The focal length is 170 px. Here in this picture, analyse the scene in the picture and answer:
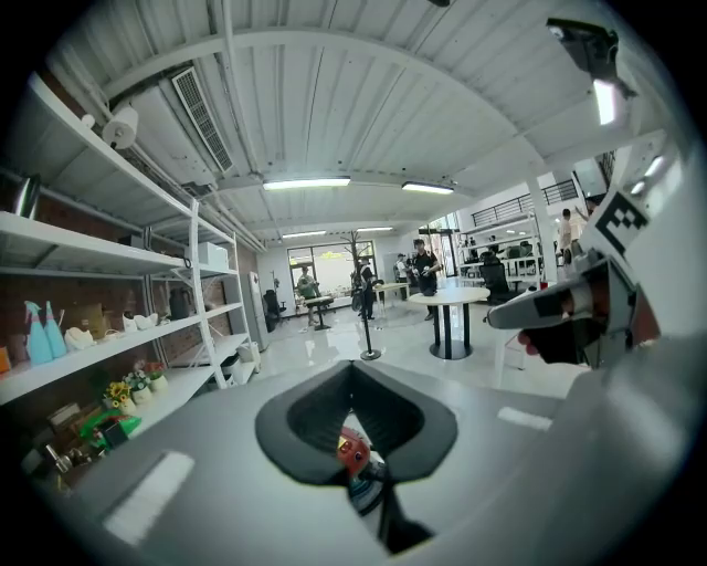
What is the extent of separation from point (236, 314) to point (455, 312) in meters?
4.317

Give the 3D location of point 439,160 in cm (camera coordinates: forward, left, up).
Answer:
(218.0, -142.0, 201.5)

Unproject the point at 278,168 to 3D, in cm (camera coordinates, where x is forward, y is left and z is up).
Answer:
(197.5, 103.0, 163.5)

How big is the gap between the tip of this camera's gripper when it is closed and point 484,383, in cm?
171.9

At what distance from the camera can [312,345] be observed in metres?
2.803

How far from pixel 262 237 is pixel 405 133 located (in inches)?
180.32

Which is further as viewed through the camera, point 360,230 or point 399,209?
point 360,230

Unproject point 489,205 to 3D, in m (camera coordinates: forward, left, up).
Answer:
(5.733, -6.082, 3.497)

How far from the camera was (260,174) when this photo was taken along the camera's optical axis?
1537mm

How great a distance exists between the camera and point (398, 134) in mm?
1640

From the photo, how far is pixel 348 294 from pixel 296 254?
2.117 meters

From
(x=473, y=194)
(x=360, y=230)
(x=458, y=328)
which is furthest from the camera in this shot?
(x=360, y=230)

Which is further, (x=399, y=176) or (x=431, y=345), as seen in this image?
(x=399, y=176)

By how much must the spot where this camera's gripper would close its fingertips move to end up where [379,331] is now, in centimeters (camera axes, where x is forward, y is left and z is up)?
(296.3, -51.2, -83.6)

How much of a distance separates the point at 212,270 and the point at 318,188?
7.559 feet

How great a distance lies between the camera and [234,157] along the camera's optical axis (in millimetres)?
1531

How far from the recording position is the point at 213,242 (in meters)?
1.706

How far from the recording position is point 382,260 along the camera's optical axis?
201.47 inches

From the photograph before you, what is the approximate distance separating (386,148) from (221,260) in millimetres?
2495

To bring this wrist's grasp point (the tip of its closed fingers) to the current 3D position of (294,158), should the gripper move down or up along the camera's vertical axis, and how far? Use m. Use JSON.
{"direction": "up", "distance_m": 1.724}

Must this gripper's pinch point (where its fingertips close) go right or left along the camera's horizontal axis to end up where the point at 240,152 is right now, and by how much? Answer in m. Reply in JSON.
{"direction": "left", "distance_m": 1.352}

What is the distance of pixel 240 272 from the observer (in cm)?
355.3

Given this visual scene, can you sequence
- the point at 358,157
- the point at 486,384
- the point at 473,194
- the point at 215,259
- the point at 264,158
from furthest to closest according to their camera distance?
the point at 473,194
the point at 358,157
the point at 264,158
the point at 215,259
the point at 486,384

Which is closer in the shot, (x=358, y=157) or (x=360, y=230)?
(x=358, y=157)

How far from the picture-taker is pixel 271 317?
4310mm

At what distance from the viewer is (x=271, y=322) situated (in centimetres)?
418.2

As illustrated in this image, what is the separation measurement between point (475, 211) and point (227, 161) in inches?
351.05
